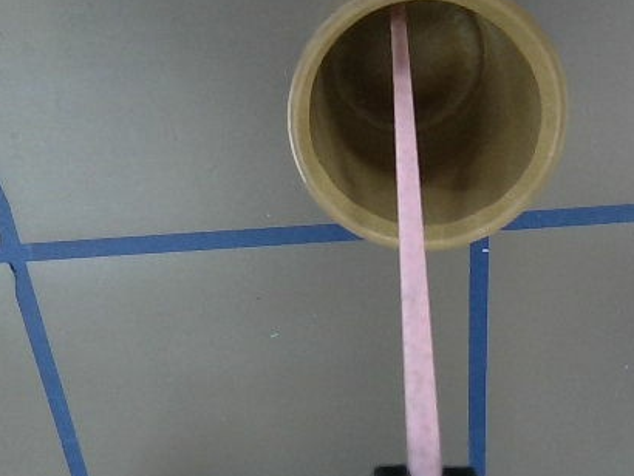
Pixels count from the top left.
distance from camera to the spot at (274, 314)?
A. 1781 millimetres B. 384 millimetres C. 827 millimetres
B. 384 millimetres

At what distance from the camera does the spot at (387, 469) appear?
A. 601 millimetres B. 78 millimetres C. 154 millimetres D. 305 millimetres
C. 154 millimetres

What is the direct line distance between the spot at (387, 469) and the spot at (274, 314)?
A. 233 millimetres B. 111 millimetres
A. 233 millimetres

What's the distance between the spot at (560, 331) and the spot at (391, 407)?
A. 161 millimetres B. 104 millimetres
B. 104 millimetres

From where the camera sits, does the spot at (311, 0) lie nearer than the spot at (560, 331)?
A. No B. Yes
B. Yes

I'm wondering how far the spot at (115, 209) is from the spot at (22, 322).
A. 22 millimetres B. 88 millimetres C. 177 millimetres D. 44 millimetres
B. 88 millimetres

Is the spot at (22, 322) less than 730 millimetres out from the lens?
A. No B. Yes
B. Yes

